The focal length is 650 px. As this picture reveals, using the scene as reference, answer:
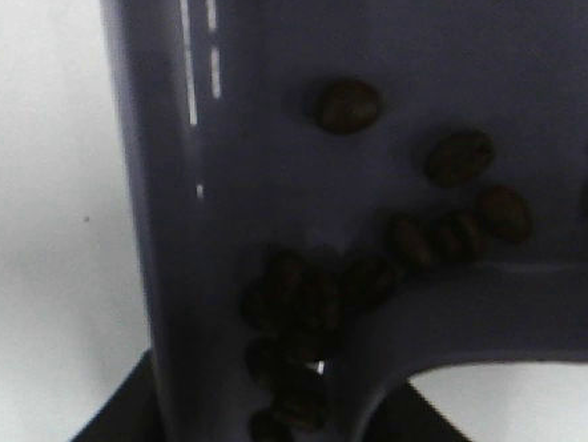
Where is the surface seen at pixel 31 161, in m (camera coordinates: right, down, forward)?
(-0.041, -0.009, 0.102)

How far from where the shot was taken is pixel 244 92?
9.8 cm

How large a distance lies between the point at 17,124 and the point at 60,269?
27mm

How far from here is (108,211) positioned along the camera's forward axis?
0.11 m

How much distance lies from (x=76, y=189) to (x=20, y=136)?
0.039 feet

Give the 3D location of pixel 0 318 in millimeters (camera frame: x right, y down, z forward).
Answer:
(-53, 18, 117)

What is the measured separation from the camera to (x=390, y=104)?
99 mm

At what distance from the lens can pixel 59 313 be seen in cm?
11.7

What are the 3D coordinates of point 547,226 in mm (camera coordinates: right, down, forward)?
(41, 1, 109)

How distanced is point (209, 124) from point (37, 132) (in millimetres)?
26

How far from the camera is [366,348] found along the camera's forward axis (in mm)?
108

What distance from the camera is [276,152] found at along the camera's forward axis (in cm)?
10.2

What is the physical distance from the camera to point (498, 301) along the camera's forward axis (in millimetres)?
111

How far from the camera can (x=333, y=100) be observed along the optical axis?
0.10m

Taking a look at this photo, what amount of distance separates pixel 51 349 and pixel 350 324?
56 millimetres

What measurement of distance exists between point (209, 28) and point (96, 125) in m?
0.02

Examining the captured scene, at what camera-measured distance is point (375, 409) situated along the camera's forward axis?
96 mm

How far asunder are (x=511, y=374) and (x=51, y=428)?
9.2cm
